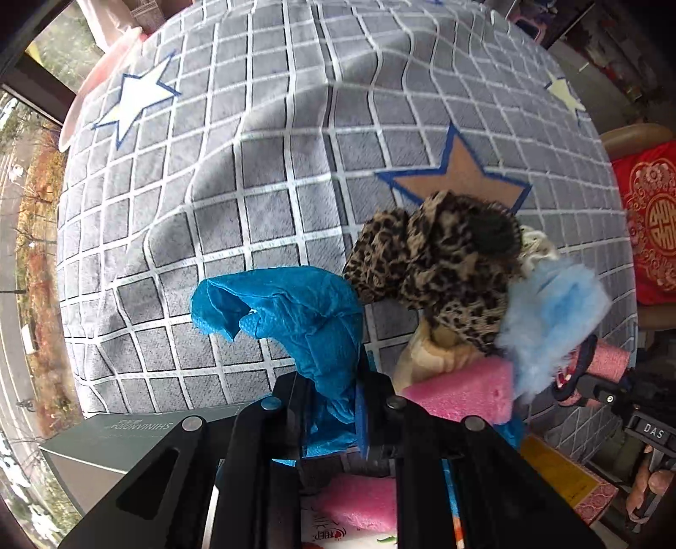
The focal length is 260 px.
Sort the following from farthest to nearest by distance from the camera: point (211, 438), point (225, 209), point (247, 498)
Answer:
1. point (225, 209)
2. point (211, 438)
3. point (247, 498)

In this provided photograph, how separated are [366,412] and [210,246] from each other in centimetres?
8.9

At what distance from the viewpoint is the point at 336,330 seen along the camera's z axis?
92 mm

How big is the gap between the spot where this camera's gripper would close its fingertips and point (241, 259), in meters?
0.066

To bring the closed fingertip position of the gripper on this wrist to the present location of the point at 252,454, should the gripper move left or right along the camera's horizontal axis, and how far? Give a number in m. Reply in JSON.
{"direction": "left", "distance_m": 0.020}

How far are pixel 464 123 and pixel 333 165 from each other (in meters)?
0.082

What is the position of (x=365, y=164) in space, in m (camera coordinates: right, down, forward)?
(0.015, -0.055, 0.105)

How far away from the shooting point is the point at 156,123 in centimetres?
10.0

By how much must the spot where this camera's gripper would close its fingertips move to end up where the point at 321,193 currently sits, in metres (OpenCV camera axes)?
(-0.004, -0.075, -0.027)

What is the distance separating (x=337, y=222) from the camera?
0.104m

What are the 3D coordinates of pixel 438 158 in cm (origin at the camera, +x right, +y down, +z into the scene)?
(5.2, -6.3, 10.8)

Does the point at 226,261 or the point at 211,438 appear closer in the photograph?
the point at 211,438

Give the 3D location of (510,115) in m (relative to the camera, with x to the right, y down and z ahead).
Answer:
(0.116, -0.112, 0.109)

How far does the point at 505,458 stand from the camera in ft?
0.155

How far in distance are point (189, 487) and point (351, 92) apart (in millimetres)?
163

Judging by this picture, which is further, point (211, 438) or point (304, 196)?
point (304, 196)

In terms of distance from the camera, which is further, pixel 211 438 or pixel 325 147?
pixel 325 147

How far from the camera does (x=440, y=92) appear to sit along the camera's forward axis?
0.107 metres

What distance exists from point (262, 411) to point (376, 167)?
0.106m

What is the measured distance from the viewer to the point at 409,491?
45mm

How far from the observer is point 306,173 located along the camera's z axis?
0.103 m

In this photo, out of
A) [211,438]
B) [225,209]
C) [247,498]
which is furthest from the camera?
[225,209]

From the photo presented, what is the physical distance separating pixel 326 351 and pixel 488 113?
0.529 feet

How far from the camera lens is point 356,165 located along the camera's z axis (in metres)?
0.104

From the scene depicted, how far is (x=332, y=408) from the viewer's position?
9.3cm

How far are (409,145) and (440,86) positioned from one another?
0.056m
